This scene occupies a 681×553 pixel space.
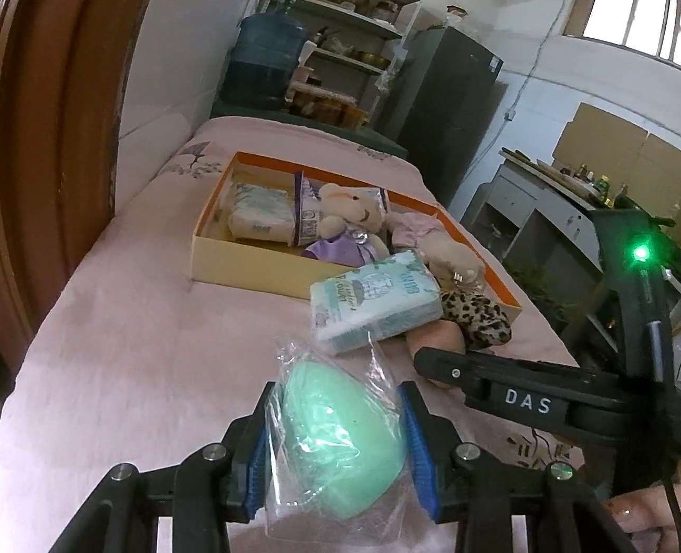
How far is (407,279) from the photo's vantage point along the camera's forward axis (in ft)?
0.611

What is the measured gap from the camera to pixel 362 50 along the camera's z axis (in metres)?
2.052

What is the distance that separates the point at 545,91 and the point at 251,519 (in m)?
2.645

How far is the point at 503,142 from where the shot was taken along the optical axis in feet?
6.916

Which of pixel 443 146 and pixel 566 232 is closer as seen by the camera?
pixel 566 232

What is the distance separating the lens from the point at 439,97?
2.012m

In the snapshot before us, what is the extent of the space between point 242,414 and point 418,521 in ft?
0.334

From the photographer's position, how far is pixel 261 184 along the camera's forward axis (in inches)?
14.87

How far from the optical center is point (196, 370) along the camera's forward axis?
15.1cm

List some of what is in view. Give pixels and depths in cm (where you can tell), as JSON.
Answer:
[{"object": "tissue pack", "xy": [373, 302], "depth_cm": 18.3}, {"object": "wooden headboard", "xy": [31, 124]}, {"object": "dark fridge", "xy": [451, 98], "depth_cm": 202.6}, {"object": "water jug", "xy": [268, 61]}, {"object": "pink-covered bed", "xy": [136, 360], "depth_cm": 14.1}]

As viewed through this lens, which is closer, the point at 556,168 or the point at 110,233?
the point at 110,233

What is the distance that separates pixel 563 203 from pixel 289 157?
4.033 feet

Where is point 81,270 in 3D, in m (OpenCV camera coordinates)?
(-0.184, -0.009, 0.175)

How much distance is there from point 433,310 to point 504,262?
1505mm

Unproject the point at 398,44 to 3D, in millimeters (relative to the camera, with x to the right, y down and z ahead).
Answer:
(430, -1775, 1958)

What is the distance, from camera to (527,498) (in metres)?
0.055

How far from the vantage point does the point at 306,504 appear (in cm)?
7.6

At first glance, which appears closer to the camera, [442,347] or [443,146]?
[442,347]
